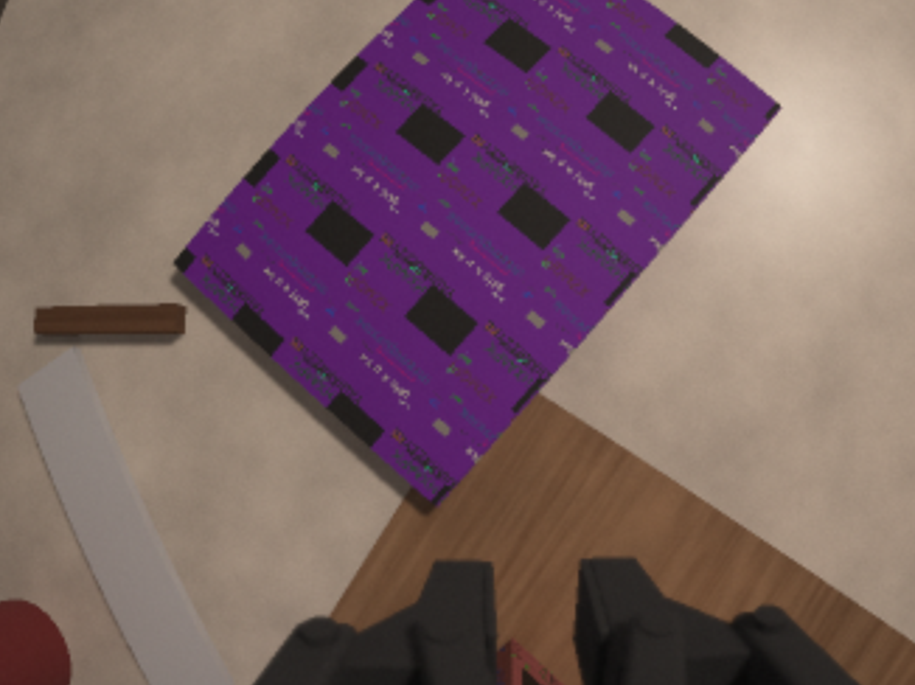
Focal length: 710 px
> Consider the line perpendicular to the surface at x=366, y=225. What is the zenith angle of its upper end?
0 deg
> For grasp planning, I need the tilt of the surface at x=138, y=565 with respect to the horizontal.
0 deg
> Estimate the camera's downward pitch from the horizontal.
82 deg
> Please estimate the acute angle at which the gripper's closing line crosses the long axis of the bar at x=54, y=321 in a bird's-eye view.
2 deg
